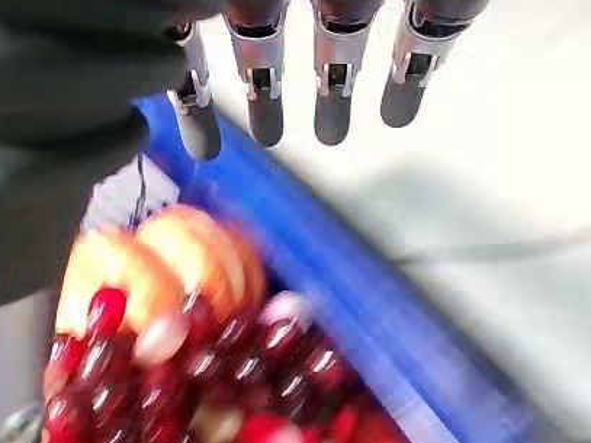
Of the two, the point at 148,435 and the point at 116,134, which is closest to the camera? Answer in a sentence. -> Of the point at 148,435 and the point at 116,134, the camera is closer to the point at 116,134.
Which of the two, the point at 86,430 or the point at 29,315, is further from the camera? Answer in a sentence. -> Measured from the camera, the farther of the point at 86,430 and the point at 29,315 is the point at 86,430.
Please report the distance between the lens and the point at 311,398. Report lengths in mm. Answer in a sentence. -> From the lens, the point at 311,398 is about 308 mm away.
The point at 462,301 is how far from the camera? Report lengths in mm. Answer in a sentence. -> Relative to the camera, the point at 462,301 sits at a depth of 584 mm.
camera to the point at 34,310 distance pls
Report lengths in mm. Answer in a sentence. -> The depth of the point at 34,310 is 69 mm.
